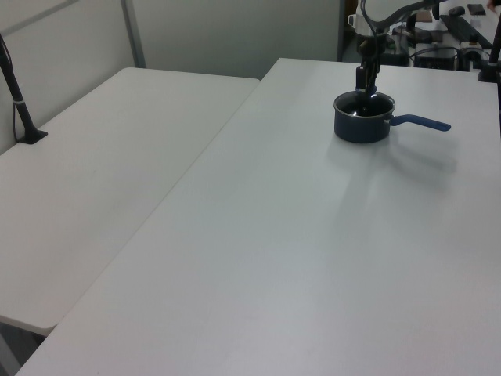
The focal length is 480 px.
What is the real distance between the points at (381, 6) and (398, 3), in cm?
3.6
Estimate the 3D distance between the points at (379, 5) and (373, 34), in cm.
15.8
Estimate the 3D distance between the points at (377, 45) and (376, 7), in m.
0.183
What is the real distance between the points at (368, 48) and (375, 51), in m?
0.019
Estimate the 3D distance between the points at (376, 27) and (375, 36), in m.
0.128
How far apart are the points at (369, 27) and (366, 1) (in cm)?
13.3
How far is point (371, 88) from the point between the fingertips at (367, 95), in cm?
2.9
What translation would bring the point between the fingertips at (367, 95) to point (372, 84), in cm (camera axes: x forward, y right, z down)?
0.6, 1.5, -3.0
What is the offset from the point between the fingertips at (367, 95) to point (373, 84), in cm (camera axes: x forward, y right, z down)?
0.4, 1.7, -3.2
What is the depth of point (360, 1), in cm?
118.4
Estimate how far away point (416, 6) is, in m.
1.015
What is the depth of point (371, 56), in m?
1.248
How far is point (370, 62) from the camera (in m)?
1.267
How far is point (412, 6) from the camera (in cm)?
102.0
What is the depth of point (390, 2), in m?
1.041
